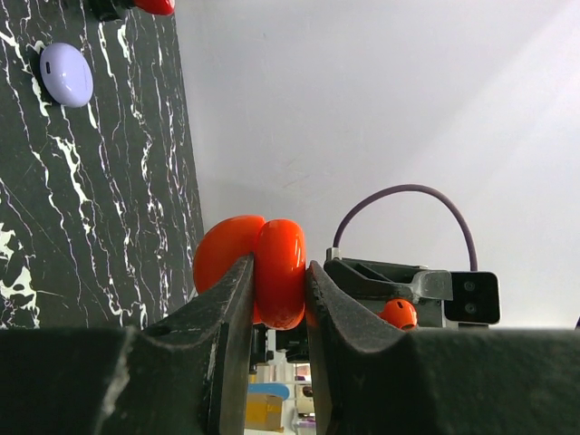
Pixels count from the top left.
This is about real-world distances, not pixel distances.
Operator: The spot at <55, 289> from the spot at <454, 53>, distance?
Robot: 28.6 inches
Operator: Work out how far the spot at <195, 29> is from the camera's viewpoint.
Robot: 25.6 inches
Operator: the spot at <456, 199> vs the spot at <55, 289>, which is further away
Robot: The spot at <456, 199>
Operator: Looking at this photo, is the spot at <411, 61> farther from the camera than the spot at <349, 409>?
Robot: Yes
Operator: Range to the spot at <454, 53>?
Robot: 25.9 inches
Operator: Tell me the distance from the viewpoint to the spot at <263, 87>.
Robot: 27.2 inches
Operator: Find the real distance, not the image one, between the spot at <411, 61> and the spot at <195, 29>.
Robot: 16.1 inches
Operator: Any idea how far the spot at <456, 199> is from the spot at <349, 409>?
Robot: 31.6 inches
